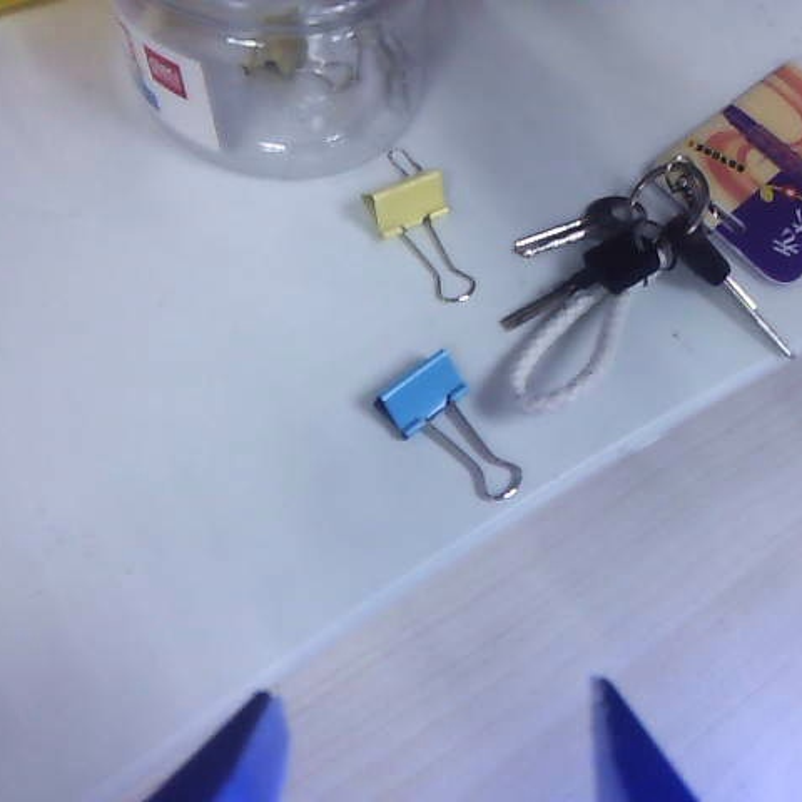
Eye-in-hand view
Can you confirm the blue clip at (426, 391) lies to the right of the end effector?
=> no
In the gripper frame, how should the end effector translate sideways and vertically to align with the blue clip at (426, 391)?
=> left: 1.7 cm, down: 2.8 cm
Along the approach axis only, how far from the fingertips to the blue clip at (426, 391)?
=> approx. 13.6 cm
